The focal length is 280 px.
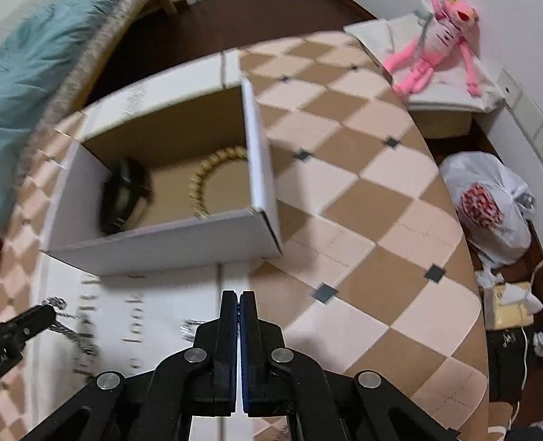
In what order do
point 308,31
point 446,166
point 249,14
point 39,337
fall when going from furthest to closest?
point 249,14 > point 308,31 > point 446,166 > point 39,337

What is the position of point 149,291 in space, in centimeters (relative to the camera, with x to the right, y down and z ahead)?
(-10.0, 5.9, 21.0)

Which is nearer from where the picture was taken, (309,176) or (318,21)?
(309,176)

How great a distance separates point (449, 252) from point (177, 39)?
1.779m

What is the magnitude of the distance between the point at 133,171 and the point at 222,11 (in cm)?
183.3

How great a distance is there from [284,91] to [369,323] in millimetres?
242

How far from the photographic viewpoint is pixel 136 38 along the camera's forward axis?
158.9 centimetres

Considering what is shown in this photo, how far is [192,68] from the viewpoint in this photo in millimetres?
351

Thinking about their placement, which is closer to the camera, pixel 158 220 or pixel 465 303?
pixel 465 303

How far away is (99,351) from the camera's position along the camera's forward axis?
19.1 cm

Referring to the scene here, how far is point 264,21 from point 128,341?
161.5 cm

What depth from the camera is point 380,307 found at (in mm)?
174

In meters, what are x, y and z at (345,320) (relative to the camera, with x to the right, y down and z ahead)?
(0.051, 0.066, 0.175)

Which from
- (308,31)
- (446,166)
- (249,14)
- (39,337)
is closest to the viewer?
(39,337)

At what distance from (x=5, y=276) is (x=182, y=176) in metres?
0.314

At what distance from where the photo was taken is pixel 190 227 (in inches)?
5.91

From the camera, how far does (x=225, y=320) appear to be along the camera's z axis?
0.319ft

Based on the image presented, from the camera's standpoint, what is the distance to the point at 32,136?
1.369 feet

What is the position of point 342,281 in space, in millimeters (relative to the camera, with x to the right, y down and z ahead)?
(50, 42, 187)

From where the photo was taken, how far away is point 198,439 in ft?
0.493

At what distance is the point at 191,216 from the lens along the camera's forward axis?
0.232 m

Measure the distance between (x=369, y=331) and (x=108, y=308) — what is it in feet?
0.700

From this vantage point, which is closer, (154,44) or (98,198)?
(98,198)
